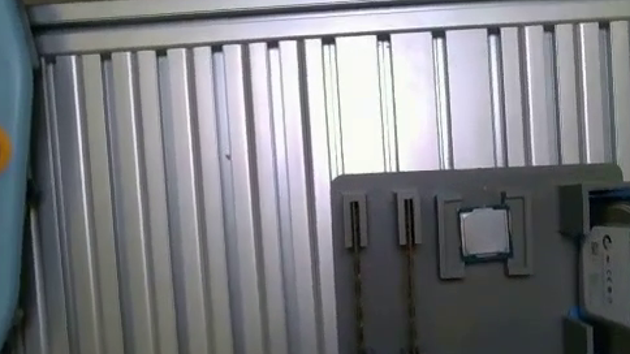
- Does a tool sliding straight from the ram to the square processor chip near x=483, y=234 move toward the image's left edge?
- No
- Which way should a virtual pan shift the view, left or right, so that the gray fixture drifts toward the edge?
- Left
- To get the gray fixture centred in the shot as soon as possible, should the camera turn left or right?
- Right
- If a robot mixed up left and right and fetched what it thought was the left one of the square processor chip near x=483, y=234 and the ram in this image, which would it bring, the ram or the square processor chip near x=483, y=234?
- The square processor chip
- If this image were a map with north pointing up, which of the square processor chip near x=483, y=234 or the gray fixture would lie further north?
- The square processor chip
